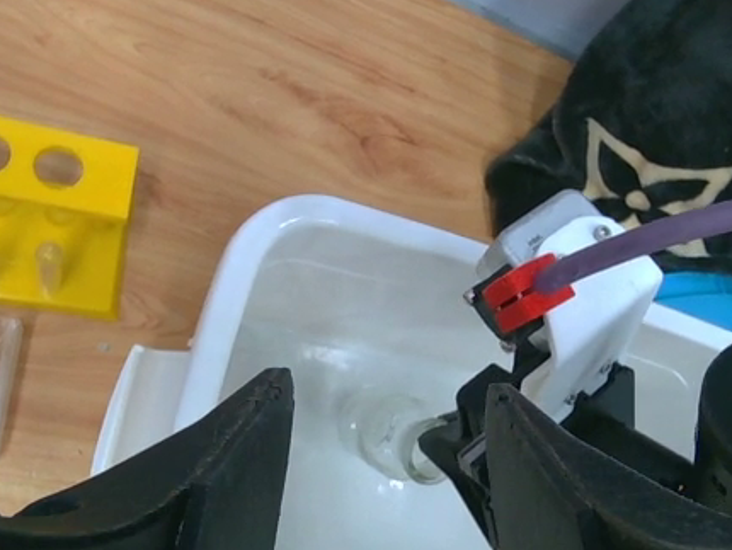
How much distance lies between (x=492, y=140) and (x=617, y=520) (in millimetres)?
509

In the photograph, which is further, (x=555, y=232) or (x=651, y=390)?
(x=651, y=390)

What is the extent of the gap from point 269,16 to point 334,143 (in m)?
0.10

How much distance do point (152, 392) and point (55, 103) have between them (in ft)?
0.80

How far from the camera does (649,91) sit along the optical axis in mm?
479

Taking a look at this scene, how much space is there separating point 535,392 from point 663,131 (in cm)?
33.8

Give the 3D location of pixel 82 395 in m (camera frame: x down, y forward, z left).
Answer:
(0.071, 0.393, 0.167)

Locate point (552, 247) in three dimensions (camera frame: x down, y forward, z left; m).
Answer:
(-0.008, 0.207, -0.058)

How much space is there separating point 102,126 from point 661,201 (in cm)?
40.5

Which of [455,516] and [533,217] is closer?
[533,217]

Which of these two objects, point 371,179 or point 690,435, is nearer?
point 690,435

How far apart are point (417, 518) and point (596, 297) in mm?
306

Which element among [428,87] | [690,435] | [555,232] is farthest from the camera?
[428,87]

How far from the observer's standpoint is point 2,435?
37.3 cm

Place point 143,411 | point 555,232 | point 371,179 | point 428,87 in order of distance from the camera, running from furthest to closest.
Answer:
point 428,87
point 371,179
point 143,411
point 555,232

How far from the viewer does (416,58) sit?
21.32 inches

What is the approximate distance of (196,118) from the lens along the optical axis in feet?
1.50

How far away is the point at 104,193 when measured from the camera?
0.33 metres

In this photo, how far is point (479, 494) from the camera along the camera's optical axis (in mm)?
284

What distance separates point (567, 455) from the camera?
0.10 m

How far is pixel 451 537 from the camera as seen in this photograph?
46.4cm

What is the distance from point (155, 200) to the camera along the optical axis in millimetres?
435

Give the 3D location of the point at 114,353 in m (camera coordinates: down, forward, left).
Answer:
(0.048, 0.405, 0.152)
